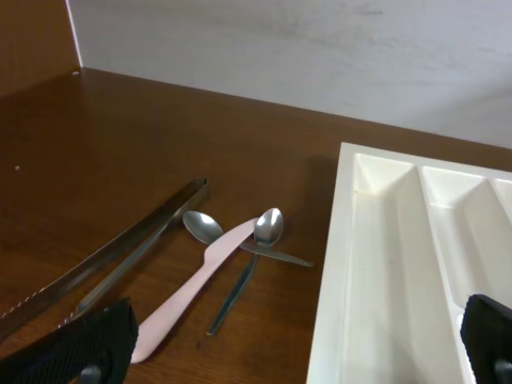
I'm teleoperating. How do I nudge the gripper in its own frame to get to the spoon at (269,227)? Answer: Left by 0.031 metres, down by 0.103 metres, forward by 0.211 metres.
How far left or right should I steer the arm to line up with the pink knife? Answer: Left by 0.106 metres.
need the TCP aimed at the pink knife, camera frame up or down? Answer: Down.
